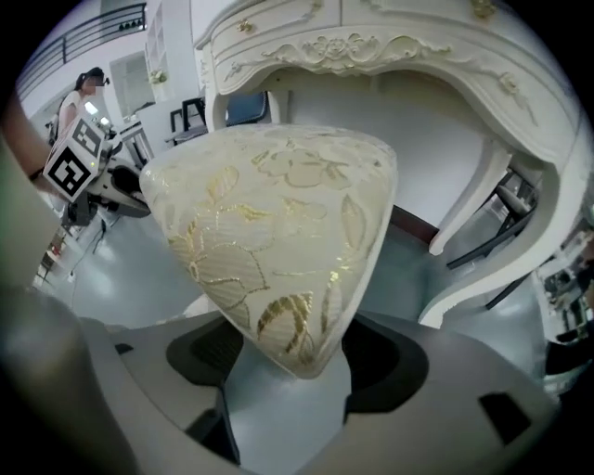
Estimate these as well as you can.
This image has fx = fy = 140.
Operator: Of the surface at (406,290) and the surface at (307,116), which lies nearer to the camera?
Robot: From the camera's viewpoint, the closer of the surface at (406,290) and the surface at (307,116) is the surface at (406,290).
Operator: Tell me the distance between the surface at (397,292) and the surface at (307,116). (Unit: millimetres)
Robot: The estimated distance from the surface at (307,116) to the surface at (397,292) is 749 millimeters.
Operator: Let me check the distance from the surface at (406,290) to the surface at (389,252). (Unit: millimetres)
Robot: The straight-line distance between the surface at (406,290) and the surface at (389,252) is 141 millimeters.
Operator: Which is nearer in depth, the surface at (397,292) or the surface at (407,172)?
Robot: Out of the surface at (397,292) and the surface at (407,172), closest to the camera is the surface at (397,292).
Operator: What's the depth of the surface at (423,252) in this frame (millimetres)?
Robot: Judging by eye, the surface at (423,252) is 432 millimeters from the camera.
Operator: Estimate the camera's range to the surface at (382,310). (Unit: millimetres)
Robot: Judging by eye, the surface at (382,310) is 318 millimeters from the camera.
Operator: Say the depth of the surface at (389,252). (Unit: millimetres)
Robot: The picture puts the surface at (389,252) at a depth of 434 millimeters.
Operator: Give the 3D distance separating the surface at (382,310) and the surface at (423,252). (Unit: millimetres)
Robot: The surface at (423,252) lies at a distance from the surface at (382,310) of about 320 millimeters.
